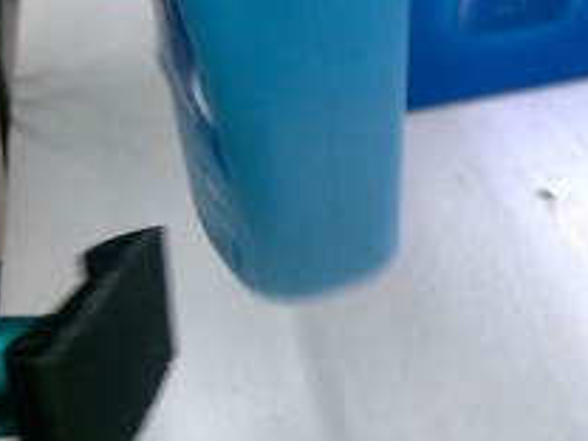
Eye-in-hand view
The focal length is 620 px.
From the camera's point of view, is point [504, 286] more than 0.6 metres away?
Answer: No.
